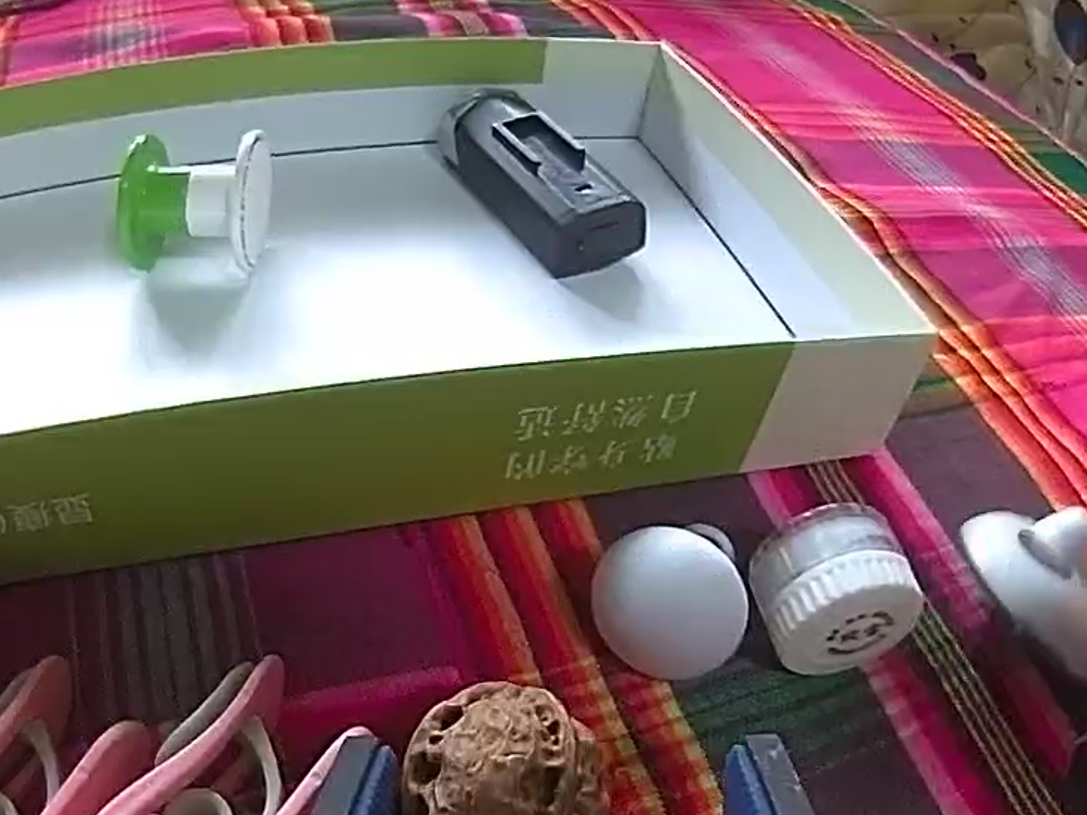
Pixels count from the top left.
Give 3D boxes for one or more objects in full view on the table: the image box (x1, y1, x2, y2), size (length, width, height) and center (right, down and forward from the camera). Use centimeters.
- white ball: [591, 526, 750, 681], [2.4, 1.6, 2.3], [1.9, 3.4, 14.2] cm

